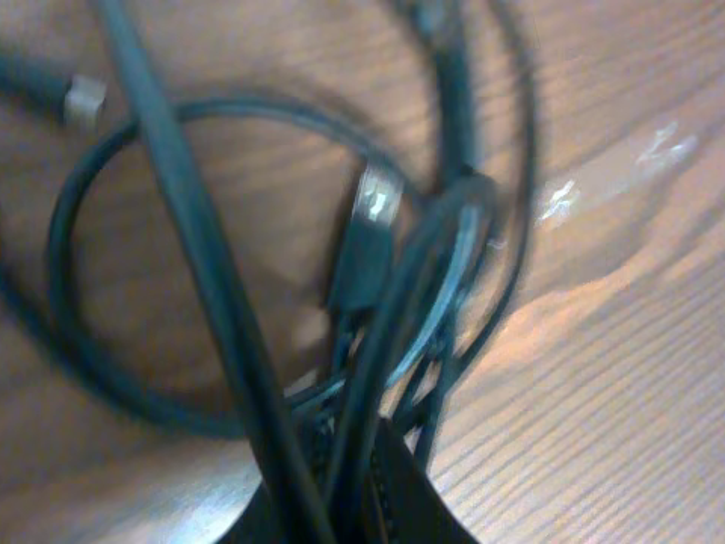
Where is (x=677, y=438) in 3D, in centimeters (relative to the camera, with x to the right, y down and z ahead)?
(11.2, 5.9, 17.7)

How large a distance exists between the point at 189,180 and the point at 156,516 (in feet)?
0.260

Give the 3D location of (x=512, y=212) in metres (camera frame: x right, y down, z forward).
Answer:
(0.049, -0.020, 0.163)

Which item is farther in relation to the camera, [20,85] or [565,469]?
[565,469]

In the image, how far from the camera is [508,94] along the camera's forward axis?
0.170 meters

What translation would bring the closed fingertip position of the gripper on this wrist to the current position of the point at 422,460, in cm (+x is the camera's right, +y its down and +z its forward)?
(2.1, 1.8, 4.0)

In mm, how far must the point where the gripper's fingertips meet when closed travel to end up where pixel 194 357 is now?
44

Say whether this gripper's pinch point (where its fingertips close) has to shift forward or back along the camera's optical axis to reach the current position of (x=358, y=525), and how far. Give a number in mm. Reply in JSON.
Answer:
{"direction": "back", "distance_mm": 21}

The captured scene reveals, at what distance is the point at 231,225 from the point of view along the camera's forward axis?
0.412 feet

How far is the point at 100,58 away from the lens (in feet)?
0.388

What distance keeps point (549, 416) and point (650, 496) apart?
0.167 feet

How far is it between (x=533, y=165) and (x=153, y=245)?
12.5 centimetres

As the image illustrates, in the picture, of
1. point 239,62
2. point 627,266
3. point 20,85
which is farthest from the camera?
point 627,266

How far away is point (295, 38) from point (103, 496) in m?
0.128

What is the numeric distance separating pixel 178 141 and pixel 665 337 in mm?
178

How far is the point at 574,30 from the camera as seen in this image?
18.8cm

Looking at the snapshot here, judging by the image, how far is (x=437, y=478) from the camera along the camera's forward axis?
138 mm

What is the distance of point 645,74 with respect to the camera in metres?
0.200

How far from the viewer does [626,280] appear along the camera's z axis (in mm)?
179

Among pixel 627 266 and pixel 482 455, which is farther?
pixel 627 266

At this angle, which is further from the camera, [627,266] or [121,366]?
[627,266]

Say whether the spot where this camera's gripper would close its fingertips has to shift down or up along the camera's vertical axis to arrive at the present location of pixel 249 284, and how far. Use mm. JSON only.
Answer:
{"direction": "up", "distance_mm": 31}

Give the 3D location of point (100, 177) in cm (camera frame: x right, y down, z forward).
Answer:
(-6.3, -2.3, 11.5)

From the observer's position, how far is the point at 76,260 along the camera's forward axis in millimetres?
110

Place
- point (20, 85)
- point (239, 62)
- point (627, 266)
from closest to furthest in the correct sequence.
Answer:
point (20, 85) → point (239, 62) → point (627, 266)

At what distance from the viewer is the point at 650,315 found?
0.594 ft

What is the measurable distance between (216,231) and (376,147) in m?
0.055
